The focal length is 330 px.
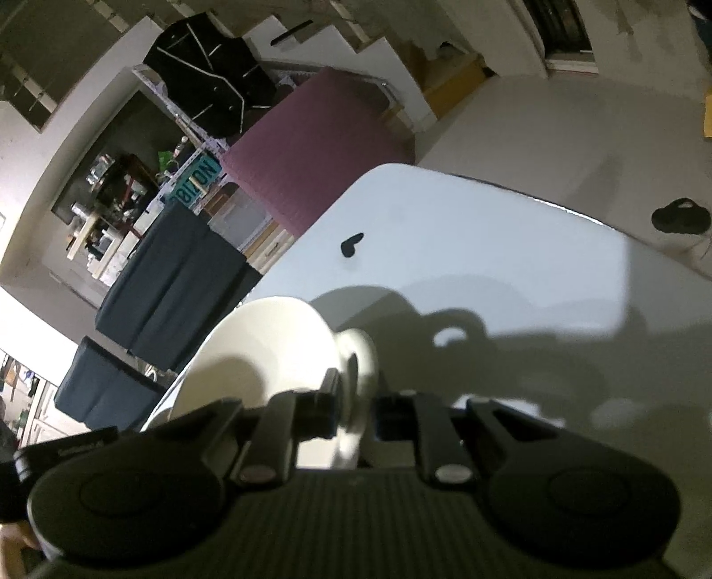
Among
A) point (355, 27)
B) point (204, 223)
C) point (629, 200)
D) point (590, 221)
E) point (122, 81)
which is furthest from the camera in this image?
point (355, 27)

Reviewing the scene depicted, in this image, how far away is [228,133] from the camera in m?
1.391

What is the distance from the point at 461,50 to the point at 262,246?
2045 millimetres

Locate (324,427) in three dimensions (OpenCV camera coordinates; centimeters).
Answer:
(-0.8, 3.6, 9.1)

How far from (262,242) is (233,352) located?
1741 mm

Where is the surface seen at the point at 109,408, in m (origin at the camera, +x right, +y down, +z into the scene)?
(-0.696, 0.297, 0.719)

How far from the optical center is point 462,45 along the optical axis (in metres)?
1.776

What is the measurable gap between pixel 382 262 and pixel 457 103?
7.187 feet

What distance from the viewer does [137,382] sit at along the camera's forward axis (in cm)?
68.9

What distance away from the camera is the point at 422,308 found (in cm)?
22.0

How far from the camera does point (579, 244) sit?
0.558 ft

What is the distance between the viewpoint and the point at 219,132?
136.6cm

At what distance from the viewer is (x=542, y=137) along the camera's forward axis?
4.089 feet

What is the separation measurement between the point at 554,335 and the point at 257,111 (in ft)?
5.465

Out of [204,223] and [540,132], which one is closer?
[204,223]

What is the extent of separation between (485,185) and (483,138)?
1585 millimetres

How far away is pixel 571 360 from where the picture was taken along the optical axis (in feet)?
0.466

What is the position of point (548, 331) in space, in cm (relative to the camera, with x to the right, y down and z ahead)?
(10.7, 1.5, 15.9)

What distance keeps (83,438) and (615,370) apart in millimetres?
304

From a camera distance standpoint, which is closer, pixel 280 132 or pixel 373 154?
pixel 280 132

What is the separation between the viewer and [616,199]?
2.820 feet

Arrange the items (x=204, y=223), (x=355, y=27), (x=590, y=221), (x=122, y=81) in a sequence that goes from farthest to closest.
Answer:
(x=355, y=27) > (x=122, y=81) > (x=204, y=223) > (x=590, y=221)

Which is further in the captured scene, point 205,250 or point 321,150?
point 321,150
